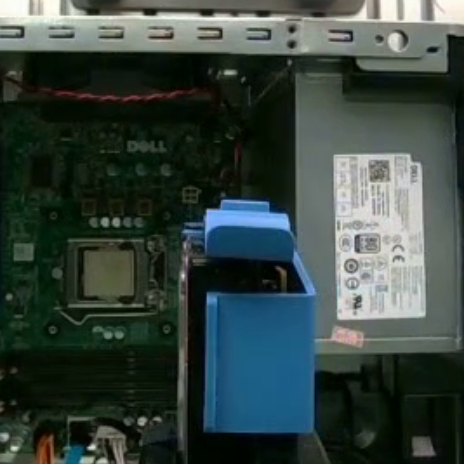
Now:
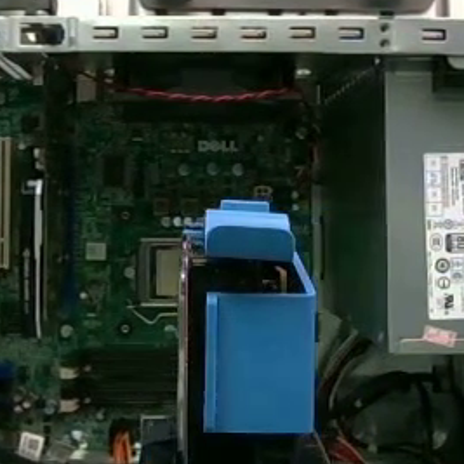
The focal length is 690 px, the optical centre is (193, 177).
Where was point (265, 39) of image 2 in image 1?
[172, 39]
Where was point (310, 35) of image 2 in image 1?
[217, 36]
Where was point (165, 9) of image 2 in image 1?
[97, 9]
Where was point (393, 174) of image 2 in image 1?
[303, 175]
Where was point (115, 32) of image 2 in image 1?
[21, 31]
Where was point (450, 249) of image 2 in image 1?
[359, 249]
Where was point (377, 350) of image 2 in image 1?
hidden
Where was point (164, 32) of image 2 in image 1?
[70, 31]
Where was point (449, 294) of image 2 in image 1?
[357, 295]
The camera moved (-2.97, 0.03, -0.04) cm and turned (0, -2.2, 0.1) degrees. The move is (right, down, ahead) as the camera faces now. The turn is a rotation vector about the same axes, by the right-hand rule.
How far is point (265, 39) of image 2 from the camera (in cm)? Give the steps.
Match in image 1: (172, 39)
Lens distortion: small
Without the rotation = (172, 39) rotated by (0, 2.2, -0.1) degrees = (198, 39)
Shift in x = 198 − 265 = -67 px
Pixels from centre = 198 − 193 = 5 px
Depth = (focal length × move right − pixels from centre × move ahead) / shift = (690 × (-2.97) − 5 × (-0.04)) / (-67) = (-2049.3 − (-0.2)) / (-67) = -2049.1 / (-67) = 30.6 cm
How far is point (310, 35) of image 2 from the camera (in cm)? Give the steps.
Match in image 1: (217, 36)
Lens distortion: small
Without the rotation = (217, 36) rotated by (0, 2.2, -0.1) degrees = (243, 36)
Shift in x = 243 − 310 = -67 px
Pixels from centre = 243 − 193 = 50 px
Depth = (focal length × move right − pixels from centre × move ahead) / shift = (690 × (-2.97) − 50 × (-0.04)) / (-67) = (-2049.3 − (-2)) / (-67) = -2047.3 / (-67) = 30.6 cm
